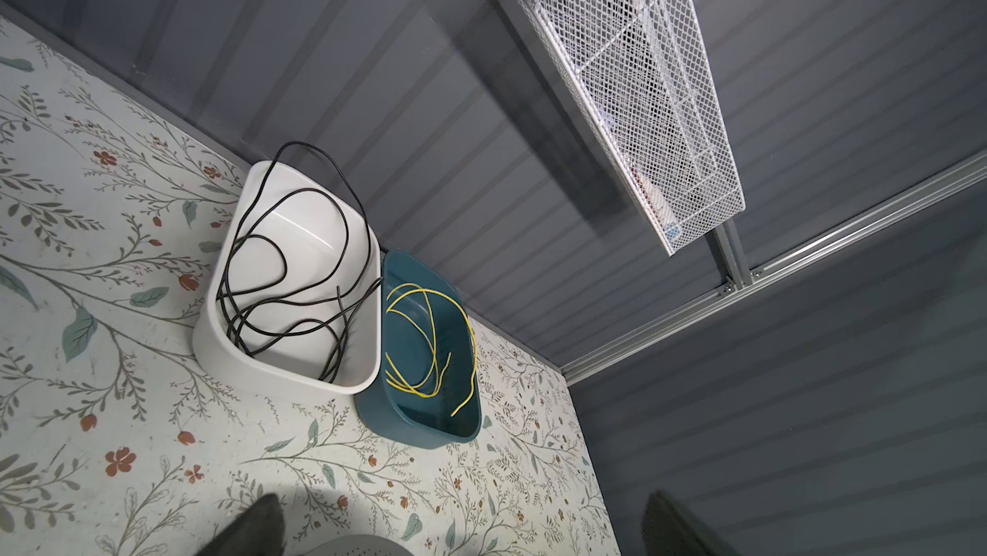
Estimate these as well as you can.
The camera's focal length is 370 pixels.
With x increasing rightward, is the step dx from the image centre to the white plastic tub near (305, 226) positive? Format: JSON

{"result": "no"}

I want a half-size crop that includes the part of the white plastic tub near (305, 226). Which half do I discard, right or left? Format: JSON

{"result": "right"}

